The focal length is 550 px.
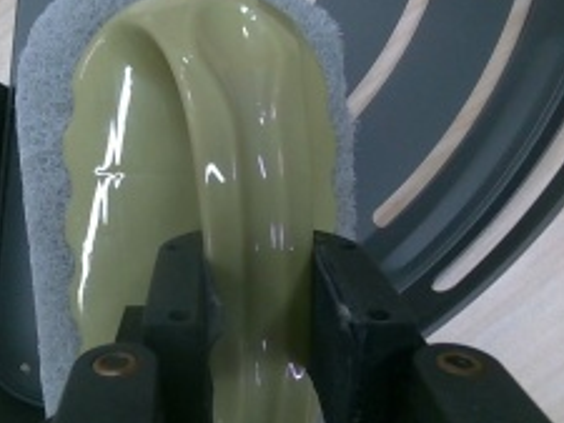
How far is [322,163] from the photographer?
0.375 feet

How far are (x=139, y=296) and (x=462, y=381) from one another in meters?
0.068

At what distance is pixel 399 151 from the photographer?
0.227 metres

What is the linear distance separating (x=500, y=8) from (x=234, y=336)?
0.192 meters

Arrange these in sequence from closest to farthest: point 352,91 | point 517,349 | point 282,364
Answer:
1. point 282,364
2. point 352,91
3. point 517,349

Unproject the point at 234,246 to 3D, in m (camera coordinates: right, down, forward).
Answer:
(-0.009, 0.006, 0.095)

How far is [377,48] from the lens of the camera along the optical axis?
8.72 inches

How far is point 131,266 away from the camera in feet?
0.363

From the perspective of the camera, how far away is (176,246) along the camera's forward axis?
96mm

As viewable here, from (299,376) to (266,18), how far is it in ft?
0.223

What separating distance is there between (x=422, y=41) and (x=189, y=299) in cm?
18.0

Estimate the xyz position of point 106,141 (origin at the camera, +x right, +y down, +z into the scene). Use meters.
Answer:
(-0.035, -0.014, 0.105)

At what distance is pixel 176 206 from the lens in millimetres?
108

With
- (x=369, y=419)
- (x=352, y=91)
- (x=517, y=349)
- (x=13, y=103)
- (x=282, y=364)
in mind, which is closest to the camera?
(x=369, y=419)

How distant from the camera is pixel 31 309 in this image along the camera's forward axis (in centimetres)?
19.6

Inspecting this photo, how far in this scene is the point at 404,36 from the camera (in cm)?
22.3

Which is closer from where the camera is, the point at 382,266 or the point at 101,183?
the point at 101,183

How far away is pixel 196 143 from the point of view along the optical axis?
9.4cm

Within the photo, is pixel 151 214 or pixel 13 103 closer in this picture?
pixel 151 214

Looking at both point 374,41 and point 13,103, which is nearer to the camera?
point 13,103

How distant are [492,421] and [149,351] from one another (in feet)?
0.138

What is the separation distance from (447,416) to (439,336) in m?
0.185

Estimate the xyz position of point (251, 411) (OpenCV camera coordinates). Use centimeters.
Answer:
(-0.6, 3.8, 10.0)
